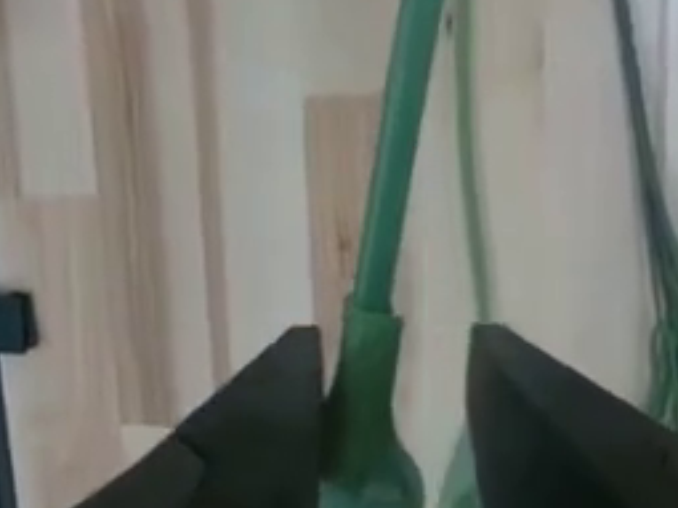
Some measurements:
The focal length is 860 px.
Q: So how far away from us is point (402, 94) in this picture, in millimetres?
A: 94
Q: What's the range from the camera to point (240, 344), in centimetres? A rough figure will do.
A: 36
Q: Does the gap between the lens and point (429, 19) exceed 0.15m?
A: no
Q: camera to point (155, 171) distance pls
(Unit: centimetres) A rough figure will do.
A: 35
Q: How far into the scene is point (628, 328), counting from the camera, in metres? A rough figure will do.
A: 0.33
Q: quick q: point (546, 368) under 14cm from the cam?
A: yes
